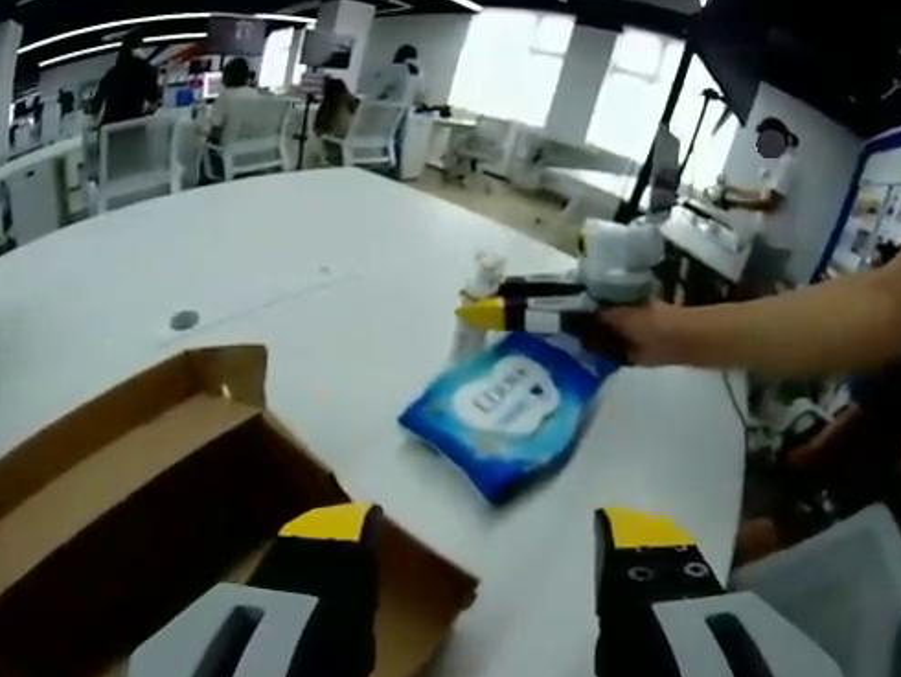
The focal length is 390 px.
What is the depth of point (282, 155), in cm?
214.8
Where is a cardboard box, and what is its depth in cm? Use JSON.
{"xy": [193, 457], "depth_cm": 15.8}
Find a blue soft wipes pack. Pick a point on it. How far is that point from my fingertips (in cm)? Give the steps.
Where the fingertips would meet: pixel (480, 479), depth: about 12.4 cm
Blue soft wipes pack: pixel (502, 414), depth: about 32.0 cm
Ahead = object depth - fingertip depth = 32.0 - 12.4 = 19.6 cm
Right of the fingertips: about 1.5 cm
Down from the fingertips: about 2.1 cm
Distance = sqrt(ahead^2 + right^2 + down^2) = sqrt(19.6^2 + 1.5^2 + 2.1^2) = 19.8 cm
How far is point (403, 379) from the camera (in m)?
0.38
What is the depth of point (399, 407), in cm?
34.9
